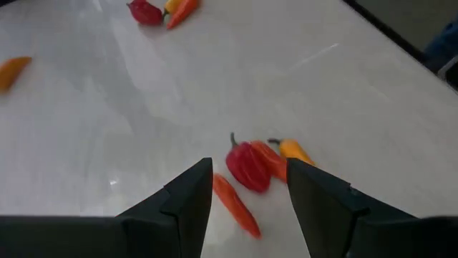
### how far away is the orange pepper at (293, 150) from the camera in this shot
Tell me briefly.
178 millimetres or so.

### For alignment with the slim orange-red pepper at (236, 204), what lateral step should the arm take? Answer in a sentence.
My estimate is 6 millimetres left.

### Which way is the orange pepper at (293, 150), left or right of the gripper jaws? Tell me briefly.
Right, judging by the image.

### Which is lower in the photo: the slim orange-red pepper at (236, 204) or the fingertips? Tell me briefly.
In the photo, the slim orange-red pepper at (236, 204) appears lower than the fingertips.

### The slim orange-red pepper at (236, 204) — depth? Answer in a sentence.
It's roughly 167 millimetres from the lens.

